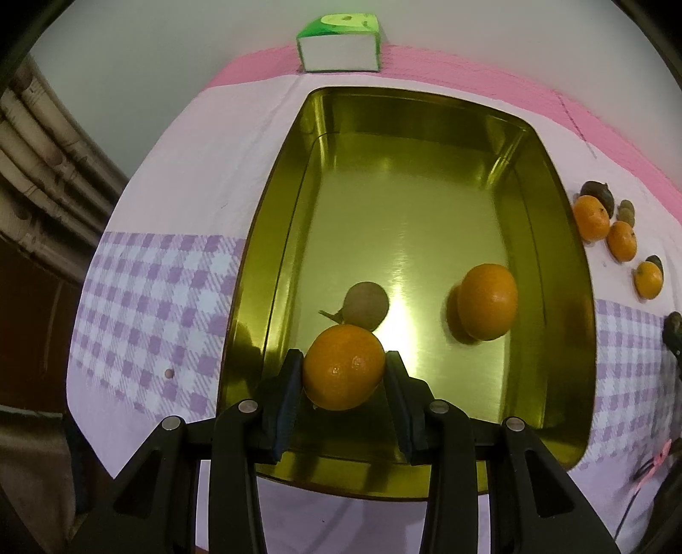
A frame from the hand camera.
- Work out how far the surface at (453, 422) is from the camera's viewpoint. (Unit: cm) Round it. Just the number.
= 7
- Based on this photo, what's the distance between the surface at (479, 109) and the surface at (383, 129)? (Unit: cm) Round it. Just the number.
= 8
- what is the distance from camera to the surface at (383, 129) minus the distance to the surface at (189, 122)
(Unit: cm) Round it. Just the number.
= -5
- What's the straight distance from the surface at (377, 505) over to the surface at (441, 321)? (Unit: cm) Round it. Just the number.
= 11
